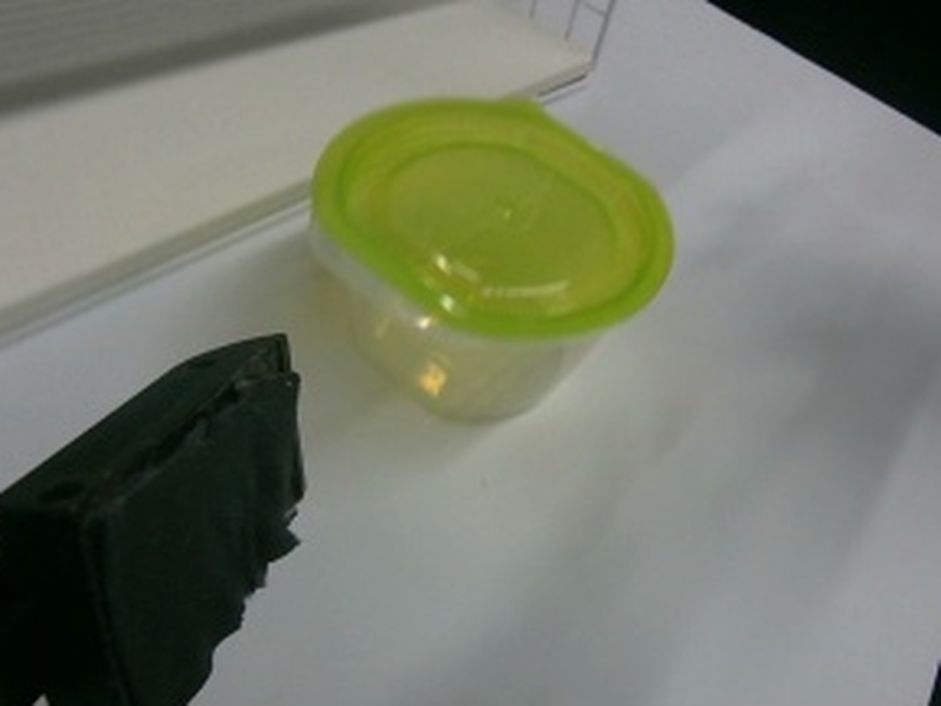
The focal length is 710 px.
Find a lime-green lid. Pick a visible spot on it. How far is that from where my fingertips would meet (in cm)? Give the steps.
Where the fingertips would meet: at (629, 390), depth ≈ 11.4 cm
Lime-green lid: at (498, 220), depth ≈ 21.3 cm
Ahead = object depth − fingertip depth = 21.3 − 11.4 = 9.9 cm
Right of the fingertips ≈ -3.1 cm
Down from the fingertips ≈ -4.4 cm
Total distance = √(ahead² + right² + down²) = √(9.9² + (-3.1)² + (-4.4)²) = 11.3 cm
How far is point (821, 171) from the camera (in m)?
0.41
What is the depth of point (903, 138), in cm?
47.2
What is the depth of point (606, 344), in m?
0.27
